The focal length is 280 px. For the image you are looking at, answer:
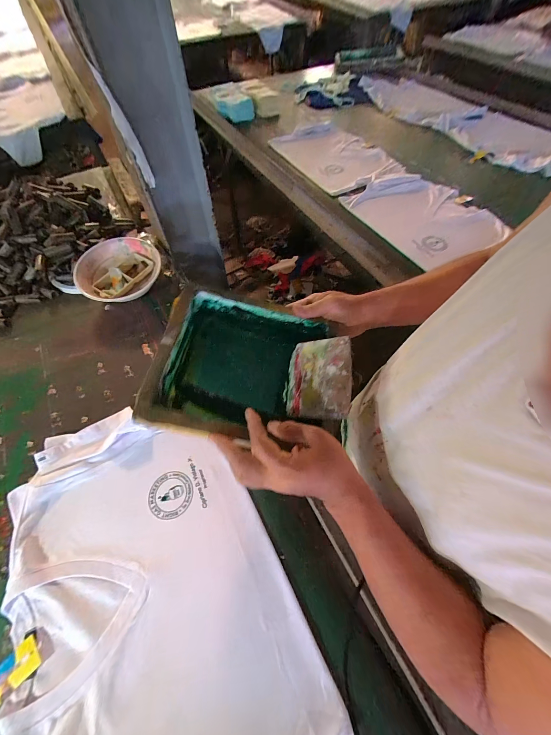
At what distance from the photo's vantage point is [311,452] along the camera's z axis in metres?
0.319

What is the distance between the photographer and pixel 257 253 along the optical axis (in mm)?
1959

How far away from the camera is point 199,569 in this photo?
41.9 cm

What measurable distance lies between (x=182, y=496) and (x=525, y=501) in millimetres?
445

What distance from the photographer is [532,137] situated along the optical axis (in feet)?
3.545

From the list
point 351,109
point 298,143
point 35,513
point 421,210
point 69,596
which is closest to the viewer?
point 69,596

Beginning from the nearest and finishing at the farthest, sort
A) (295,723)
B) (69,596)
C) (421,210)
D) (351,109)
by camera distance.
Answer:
(295,723) → (69,596) → (421,210) → (351,109)

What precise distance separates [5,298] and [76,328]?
0.710ft

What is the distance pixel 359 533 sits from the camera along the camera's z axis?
304 millimetres

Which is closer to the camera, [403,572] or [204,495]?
[403,572]

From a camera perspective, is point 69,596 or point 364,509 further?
point 69,596

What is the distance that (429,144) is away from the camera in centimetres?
112.8

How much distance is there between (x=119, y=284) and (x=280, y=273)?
4.463 feet

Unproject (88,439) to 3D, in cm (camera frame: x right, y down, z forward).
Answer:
(-34.1, 13.1, 50.4)

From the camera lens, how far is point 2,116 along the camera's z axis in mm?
1311

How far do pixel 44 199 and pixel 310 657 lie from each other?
1.125 m

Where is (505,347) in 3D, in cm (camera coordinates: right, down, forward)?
(19.7, -1.7, 23.6)

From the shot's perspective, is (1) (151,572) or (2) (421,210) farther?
(2) (421,210)

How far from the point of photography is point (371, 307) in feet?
1.508

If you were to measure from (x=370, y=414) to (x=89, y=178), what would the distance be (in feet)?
3.789

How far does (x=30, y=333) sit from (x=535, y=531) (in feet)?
2.930

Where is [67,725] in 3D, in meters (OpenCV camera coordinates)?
(-0.252, 0.433, 0.333)

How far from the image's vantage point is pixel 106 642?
371mm
